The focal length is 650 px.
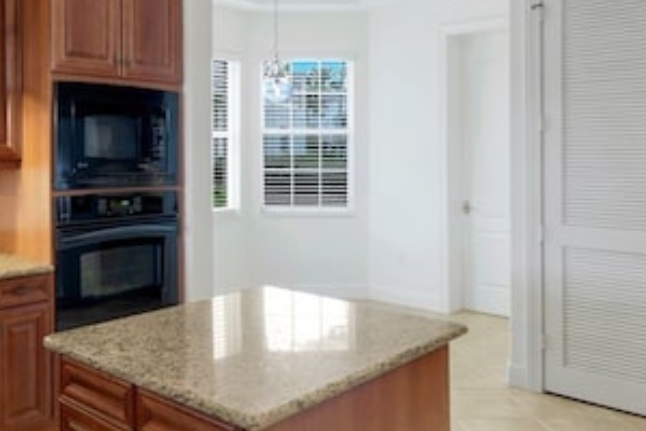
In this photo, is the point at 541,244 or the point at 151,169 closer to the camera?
the point at 151,169

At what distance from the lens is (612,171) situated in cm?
383

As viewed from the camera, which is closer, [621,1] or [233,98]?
[621,1]

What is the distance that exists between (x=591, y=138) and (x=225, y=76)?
3.32m

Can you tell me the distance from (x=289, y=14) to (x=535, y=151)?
2.98 metres

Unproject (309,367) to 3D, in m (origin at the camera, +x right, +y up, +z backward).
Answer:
(-0.05, -0.37, -1.64)

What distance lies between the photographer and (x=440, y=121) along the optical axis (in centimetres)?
583

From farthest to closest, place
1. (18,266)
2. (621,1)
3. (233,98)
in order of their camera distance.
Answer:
1. (233,98)
2. (621,1)
3. (18,266)

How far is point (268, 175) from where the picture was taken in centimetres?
626

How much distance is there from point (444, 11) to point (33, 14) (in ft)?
12.2

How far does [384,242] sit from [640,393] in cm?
281

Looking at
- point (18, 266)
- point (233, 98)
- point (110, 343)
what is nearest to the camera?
point (110, 343)

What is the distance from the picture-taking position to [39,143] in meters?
2.99

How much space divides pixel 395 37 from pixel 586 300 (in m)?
3.07

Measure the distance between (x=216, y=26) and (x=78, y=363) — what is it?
450 centimetres

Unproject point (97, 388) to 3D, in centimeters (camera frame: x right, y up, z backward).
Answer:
(-60, -46, -169)

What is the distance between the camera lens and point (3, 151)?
3023mm

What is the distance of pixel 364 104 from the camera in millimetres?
6299

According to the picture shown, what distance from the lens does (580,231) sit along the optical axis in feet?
13.0

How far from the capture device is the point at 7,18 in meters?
3.00

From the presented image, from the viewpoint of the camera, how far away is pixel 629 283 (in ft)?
12.6

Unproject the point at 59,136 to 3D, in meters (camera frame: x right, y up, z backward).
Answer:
(-1.28, 0.38, -2.97)

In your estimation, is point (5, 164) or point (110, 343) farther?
point (5, 164)
